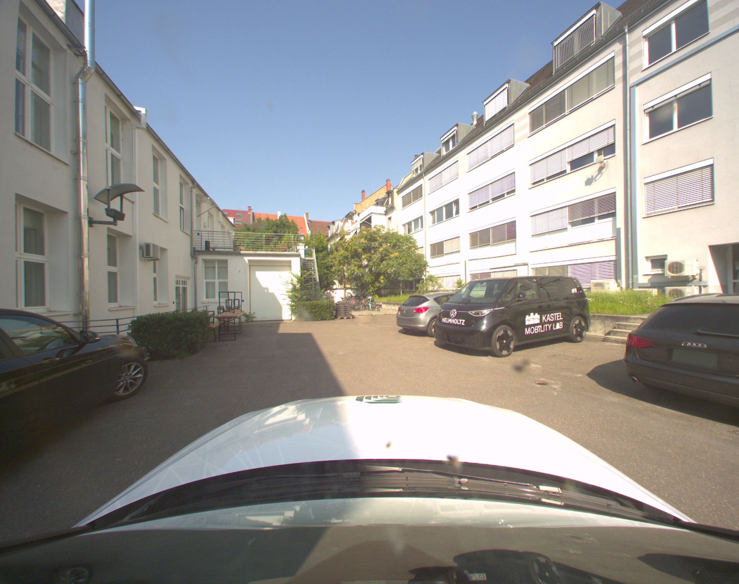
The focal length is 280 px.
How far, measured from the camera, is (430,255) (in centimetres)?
2615

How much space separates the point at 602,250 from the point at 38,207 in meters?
19.6

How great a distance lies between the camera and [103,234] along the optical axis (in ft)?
26.2

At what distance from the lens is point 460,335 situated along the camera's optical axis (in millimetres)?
6656

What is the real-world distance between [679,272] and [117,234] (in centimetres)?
2003

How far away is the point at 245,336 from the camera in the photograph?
957cm

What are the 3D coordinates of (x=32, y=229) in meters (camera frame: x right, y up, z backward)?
(-8.07, 1.42, -6.52)

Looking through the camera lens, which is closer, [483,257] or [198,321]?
[198,321]

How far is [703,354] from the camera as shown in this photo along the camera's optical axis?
3167 millimetres

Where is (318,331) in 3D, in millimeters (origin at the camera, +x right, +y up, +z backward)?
(-2176, -1593, -10759)

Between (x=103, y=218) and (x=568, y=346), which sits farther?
(x=103, y=218)

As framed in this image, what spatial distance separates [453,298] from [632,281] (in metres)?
9.97

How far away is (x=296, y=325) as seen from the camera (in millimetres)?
12937

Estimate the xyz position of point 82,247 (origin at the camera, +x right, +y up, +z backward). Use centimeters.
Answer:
(-726, 104, -687)

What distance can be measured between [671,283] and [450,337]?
10.6m

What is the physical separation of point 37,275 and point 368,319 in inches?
475

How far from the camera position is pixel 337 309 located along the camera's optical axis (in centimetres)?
1644

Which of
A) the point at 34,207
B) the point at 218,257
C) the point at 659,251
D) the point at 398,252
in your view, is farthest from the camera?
the point at 398,252

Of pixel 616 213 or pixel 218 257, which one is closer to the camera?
pixel 616 213

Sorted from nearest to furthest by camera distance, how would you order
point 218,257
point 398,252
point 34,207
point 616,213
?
point 34,207
point 616,213
point 218,257
point 398,252

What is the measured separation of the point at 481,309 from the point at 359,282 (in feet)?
68.5

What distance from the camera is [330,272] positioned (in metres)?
28.6

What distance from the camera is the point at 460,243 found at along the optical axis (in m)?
22.1
